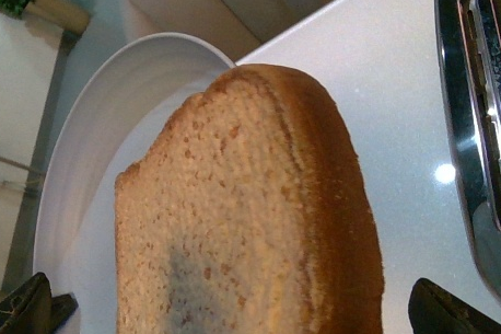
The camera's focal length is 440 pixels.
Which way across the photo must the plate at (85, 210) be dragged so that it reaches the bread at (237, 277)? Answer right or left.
Right
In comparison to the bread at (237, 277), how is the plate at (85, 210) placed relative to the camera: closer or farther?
Farther
